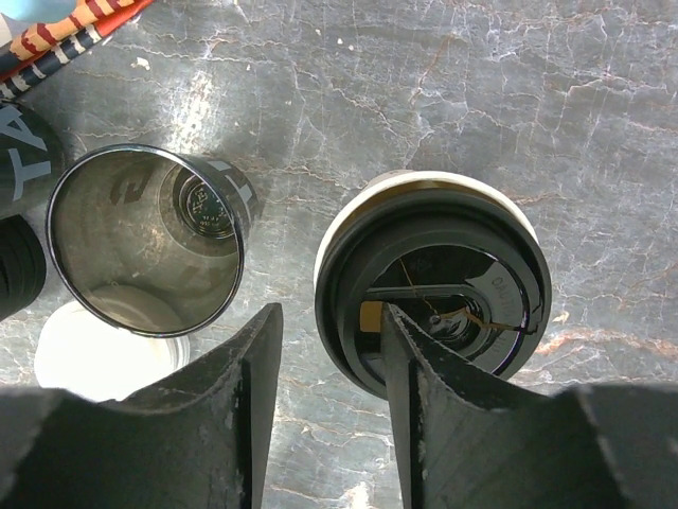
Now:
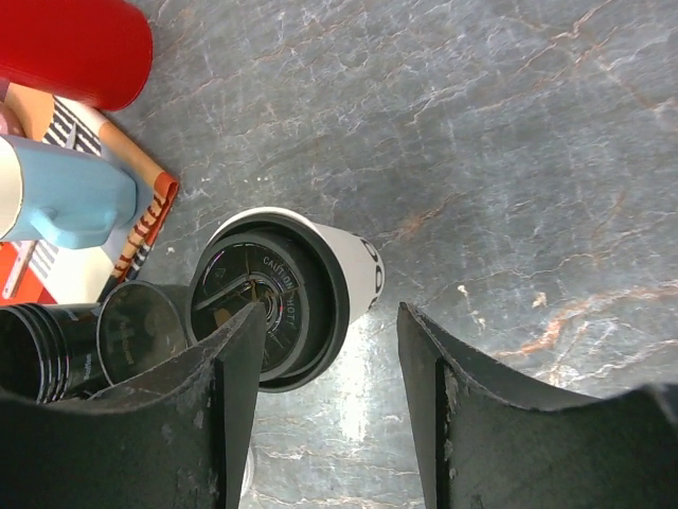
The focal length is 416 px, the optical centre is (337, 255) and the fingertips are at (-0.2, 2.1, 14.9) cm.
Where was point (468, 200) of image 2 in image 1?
[563, 207]
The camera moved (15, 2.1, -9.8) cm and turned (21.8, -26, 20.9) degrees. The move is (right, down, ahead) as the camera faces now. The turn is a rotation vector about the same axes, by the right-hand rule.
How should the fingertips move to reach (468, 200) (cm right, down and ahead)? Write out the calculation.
Match in image 1: (563, 207)
Lens distortion: small
Without the rotation = (563, 207) rotated by (-21.8, 26, -20.9) degrees = (886, 221)
Shift in x = 886 - 468 = 418 px
Pixels from centre = 886 - 337 = 549 px
Depth = (focal length × move right - pixels from centre × move ahead) / shift = (416 × 15 - 549 × (-9.8)) / 418 = (6240 - (-5380.2)) / 418 = 11620.2 / 418 = 27.8 cm
Right of the camera = (x - centre x) × depth / focal length = (468 - 337) × 27.8 / 416 = 8.8 cm
Down from the camera = (y - centre y) × depth / focal length = (200 - 255) × 27.8 / 416 = -3.7 cm
From the fingertips = (right, down, depth) - fingertips = (8.8, -3.7, 27.8) - (-0.2, 2.1, 14.9) = (9.0, -5.8, 12.9) cm
If I closed now, would that point be between the fingertips? no
